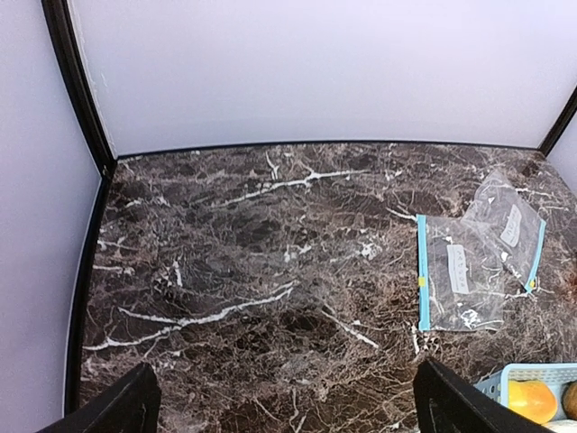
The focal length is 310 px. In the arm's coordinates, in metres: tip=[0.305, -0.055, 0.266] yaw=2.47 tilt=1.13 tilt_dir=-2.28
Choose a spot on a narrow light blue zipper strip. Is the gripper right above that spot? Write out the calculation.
Narrow light blue zipper strip: at (421, 220)
Going straight down, the gripper lands at: (267, 422)
Error right in the picture ≈ 0.244 m
Error up in the picture ≈ 0.286 m
Picture right, in the arm's axes = (cos(yaw), sin(yaw)) = (cos(2.47), sin(2.47)) = (-0.783, 0.622)
Picture up, in the arm's axes = (-sin(yaw), cos(yaw)) = (-0.622, -0.783)
Move = error right * picture right + error up * picture up = 0.244 * (-0.783, 0.622) + 0.286 * (-0.622, -0.783) = (-0.369, -0.072) m
Target = tip + move = (0.305, -0.055) + (-0.369, -0.072) = (-0.064, -0.127) m
Length of the move = sqrt((-0.369)^2 + (-0.072)^2) = 0.376 m
Lined up (within 0.02 m)? 0.376 >= 0.02, so no
